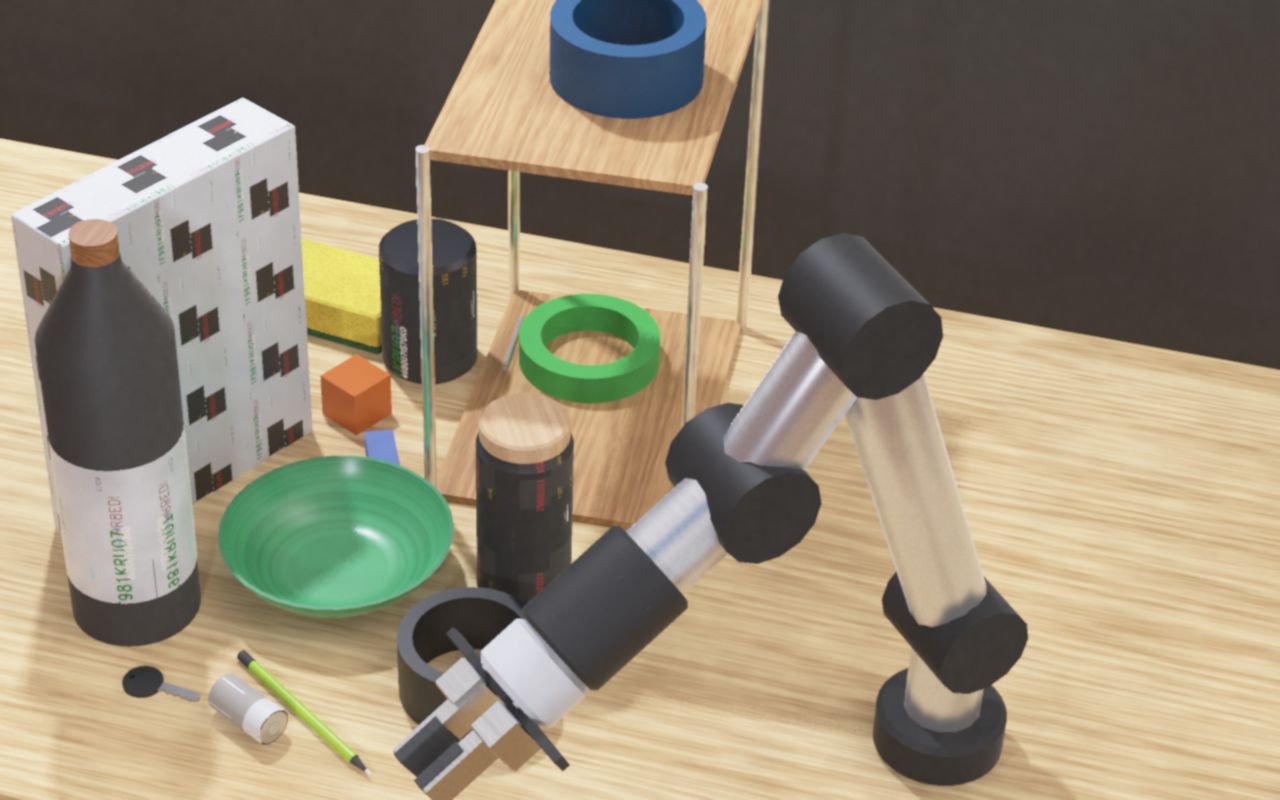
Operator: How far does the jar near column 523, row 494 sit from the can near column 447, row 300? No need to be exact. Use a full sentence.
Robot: Taking depth into account, the can near column 447, row 300 and the jar near column 523, row 494 are 1 ft apart.
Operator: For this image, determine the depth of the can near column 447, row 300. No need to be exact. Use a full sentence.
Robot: The can near column 447, row 300 has a depth from the camera of 6 ft.
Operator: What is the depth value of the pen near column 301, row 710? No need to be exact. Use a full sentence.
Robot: The pen near column 301, row 710 sits 6 ft from the camera.
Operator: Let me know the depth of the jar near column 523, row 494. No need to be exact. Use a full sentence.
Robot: From the lens, the jar near column 523, row 494 is about 6 ft away.
